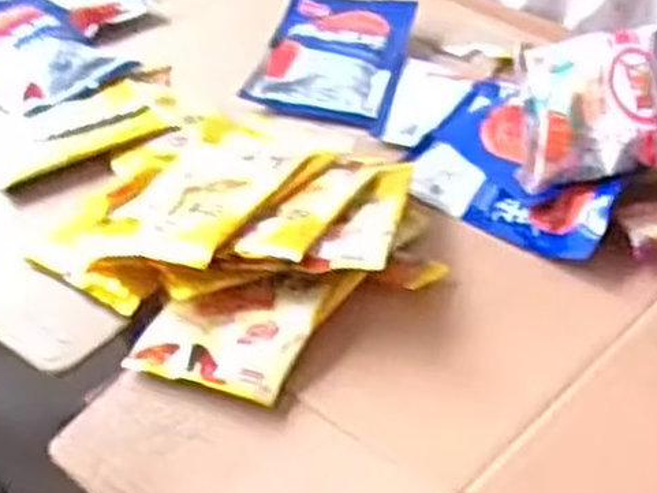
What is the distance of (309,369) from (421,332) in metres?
0.08

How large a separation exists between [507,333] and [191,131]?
315 millimetres

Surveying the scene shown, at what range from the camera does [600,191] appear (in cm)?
69.9

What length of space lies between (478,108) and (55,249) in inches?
13.31

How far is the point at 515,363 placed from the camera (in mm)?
619

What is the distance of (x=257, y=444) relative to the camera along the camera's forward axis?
0.59 m

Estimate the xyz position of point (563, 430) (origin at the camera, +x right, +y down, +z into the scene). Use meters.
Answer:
(0.132, 0.104, 0.562)

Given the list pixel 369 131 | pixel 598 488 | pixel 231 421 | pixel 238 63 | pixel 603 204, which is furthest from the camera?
pixel 238 63

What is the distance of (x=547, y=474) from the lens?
1.763 ft

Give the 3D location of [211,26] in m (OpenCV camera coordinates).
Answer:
(-0.107, -0.201, 0.945)

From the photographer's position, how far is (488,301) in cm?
65.9

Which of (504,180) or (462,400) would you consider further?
(504,180)

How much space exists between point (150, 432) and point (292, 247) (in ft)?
0.47

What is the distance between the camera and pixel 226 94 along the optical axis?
2.830 feet

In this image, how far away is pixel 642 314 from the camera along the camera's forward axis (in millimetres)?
642

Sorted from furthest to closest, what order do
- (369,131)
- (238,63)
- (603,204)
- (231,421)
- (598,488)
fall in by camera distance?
(238,63)
(369,131)
(603,204)
(231,421)
(598,488)

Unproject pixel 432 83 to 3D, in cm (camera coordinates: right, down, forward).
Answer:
(8.6, -13.4, 84.2)

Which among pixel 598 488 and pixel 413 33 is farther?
pixel 413 33

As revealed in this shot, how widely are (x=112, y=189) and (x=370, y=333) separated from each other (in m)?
0.24

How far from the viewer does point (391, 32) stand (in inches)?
35.79

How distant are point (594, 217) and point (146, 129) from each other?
0.36 m

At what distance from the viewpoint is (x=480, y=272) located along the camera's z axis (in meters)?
0.68
